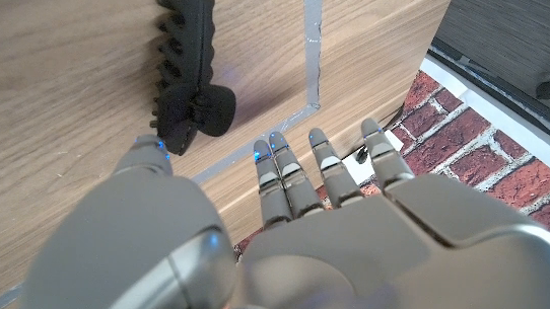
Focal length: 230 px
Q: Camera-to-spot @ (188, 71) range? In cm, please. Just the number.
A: 14.6
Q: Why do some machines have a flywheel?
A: A flywheel stores rotational energy and helps keep the machine's speed steady.
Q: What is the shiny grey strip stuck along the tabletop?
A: It looks like tape.
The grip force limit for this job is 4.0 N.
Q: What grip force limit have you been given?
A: 4.0 N
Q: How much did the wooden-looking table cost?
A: I can't tell its price.
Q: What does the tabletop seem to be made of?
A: It seems to be made of wood or a wood-look laminate.
